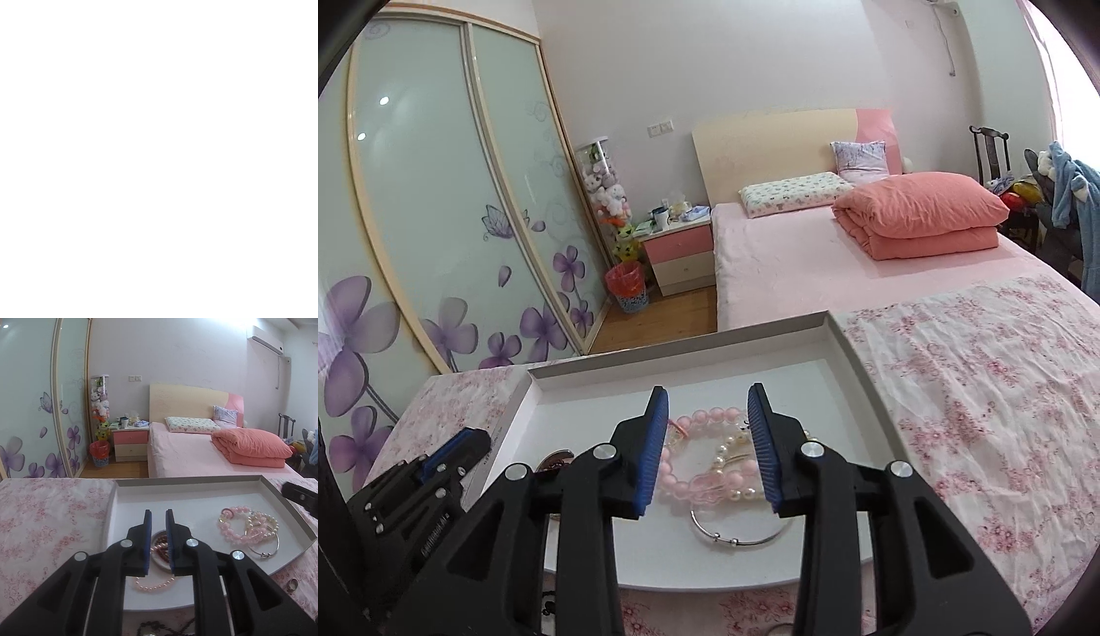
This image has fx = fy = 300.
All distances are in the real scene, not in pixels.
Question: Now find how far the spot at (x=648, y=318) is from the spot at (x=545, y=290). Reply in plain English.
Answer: approx 67 centimeters

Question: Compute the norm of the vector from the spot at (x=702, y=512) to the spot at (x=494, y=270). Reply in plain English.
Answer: approx 137 centimeters

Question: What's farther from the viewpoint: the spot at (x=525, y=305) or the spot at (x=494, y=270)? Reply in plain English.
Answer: The spot at (x=525, y=305) is farther.

